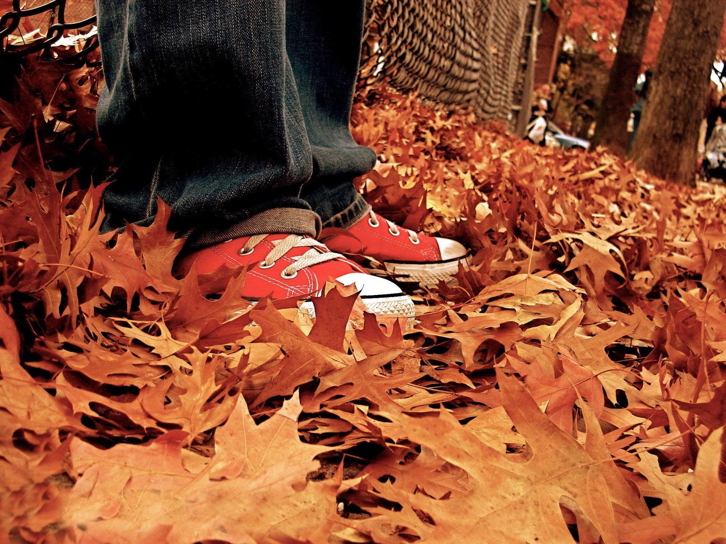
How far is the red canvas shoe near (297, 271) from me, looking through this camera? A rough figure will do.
65cm

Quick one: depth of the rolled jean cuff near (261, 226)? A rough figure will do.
67cm

